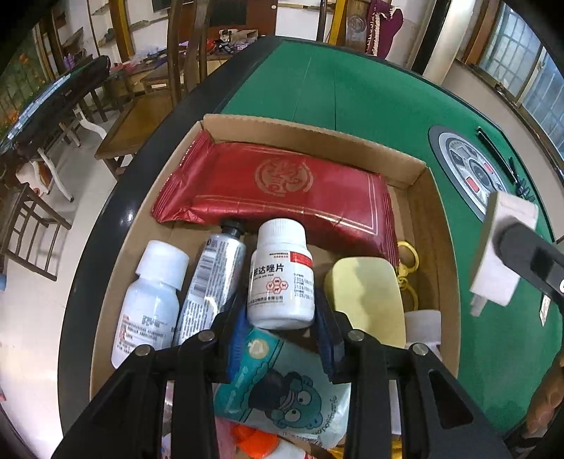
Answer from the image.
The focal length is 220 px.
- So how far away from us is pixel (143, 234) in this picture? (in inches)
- Around 4.5 in
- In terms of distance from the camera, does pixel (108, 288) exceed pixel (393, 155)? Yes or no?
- No
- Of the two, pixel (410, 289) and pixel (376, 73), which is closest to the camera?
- Pixel (410, 289)
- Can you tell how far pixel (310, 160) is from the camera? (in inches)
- Around 5.9 in
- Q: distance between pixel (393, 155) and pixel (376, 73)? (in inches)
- Around 14.3 in
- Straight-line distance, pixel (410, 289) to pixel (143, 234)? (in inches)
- Around 7.4 in
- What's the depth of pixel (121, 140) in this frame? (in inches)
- Around 22.8 in
